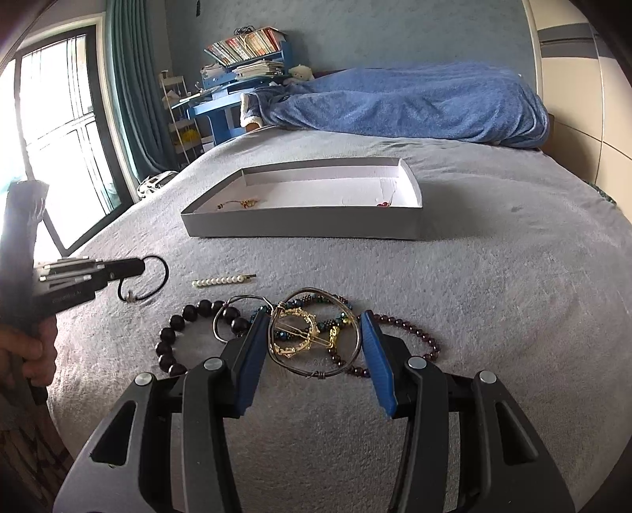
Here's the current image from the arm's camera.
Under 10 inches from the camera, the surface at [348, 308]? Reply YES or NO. YES.
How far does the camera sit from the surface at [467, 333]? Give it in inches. About 5.5 inches.
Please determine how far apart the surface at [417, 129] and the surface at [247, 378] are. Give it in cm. About 98.4 centimetres.
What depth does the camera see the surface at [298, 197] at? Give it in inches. About 14.0 inches.
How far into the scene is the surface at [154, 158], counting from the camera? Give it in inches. About 63.3 inches.
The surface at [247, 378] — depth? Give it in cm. About 7.8 centimetres.
